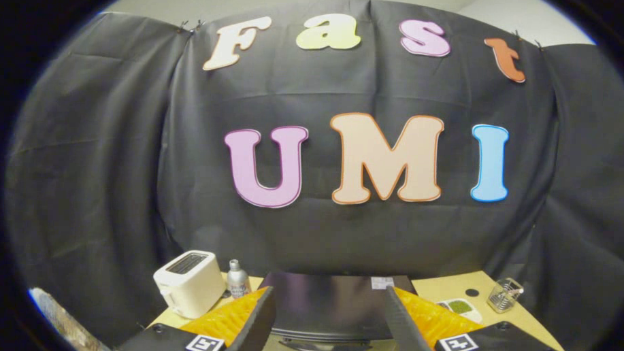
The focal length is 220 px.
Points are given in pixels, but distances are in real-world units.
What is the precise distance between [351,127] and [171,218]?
83.6 cm

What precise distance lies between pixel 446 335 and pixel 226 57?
3.294 feet

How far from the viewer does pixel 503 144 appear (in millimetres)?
581

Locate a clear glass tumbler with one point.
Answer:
(504, 294)

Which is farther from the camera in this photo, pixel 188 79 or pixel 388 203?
pixel 188 79

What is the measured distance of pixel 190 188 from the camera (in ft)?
2.595

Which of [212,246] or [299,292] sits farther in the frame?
[212,246]

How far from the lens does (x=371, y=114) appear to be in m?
0.653

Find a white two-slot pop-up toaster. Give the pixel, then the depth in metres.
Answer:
(189,283), 0.457 metres

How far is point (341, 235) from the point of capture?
712 millimetres

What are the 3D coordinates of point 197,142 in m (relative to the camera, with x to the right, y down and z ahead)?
(-0.438, -0.156, 0.769)

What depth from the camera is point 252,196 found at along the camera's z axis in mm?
753

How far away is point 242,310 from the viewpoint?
0.322ft

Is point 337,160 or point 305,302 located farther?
point 337,160

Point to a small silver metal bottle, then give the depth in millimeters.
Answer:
(237, 279), 512 millimeters

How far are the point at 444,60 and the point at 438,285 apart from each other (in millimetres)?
938

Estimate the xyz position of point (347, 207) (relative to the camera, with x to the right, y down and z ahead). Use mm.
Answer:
(112, 115, 699)

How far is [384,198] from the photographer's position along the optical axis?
0.672 metres

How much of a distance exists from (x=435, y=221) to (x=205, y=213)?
0.849 meters

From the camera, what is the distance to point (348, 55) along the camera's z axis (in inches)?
25.73
